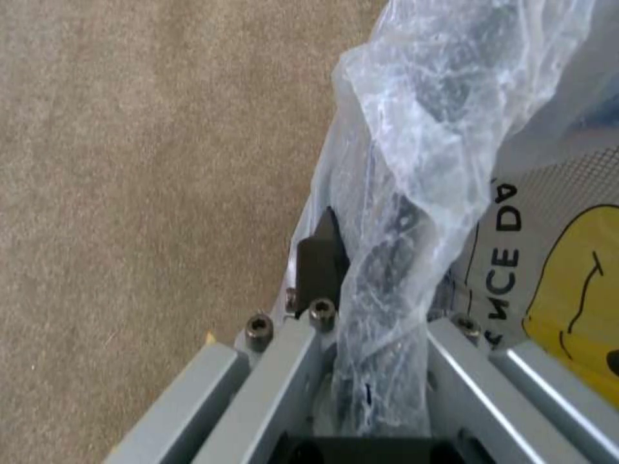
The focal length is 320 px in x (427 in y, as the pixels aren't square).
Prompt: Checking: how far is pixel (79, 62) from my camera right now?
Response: Around 443 millimetres.

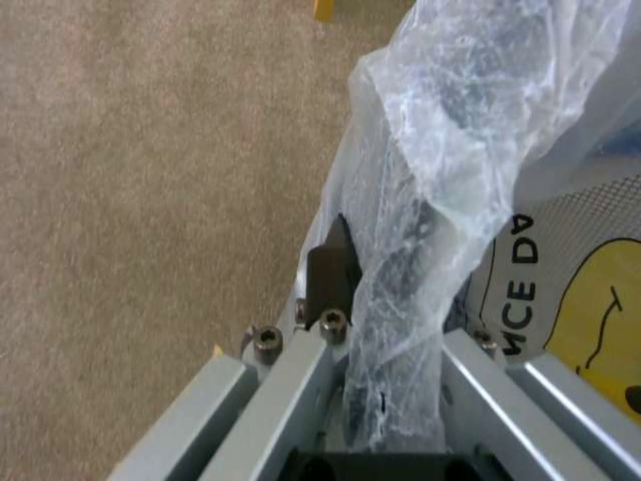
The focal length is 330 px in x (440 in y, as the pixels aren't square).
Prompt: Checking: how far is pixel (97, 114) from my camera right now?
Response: Around 410 millimetres.

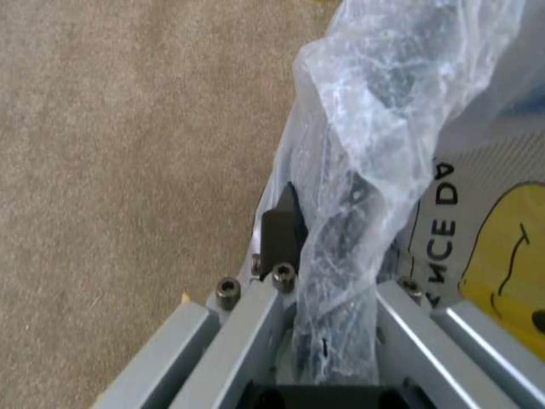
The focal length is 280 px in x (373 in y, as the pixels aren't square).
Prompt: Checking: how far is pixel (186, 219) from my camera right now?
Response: Around 398 millimetres.

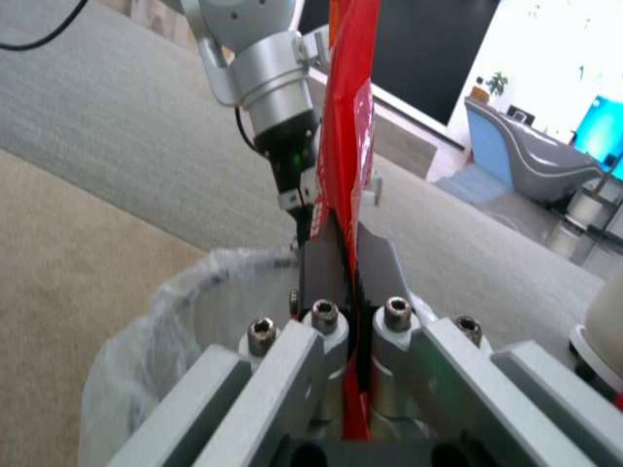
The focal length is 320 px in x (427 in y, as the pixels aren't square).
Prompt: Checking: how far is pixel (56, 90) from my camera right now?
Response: Around 1191 millimetres.

